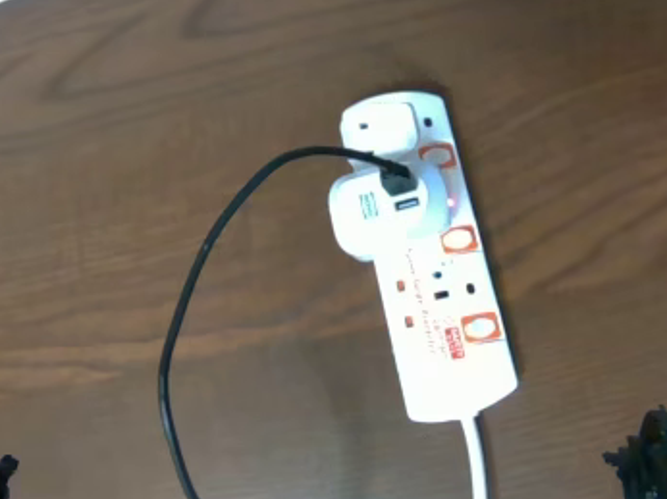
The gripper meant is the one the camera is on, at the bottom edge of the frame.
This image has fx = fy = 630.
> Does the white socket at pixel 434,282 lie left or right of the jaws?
right
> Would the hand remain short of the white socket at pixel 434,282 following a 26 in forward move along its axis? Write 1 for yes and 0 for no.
0
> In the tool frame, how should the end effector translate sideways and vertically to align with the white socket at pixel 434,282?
3.3 in right, 3.8 in down
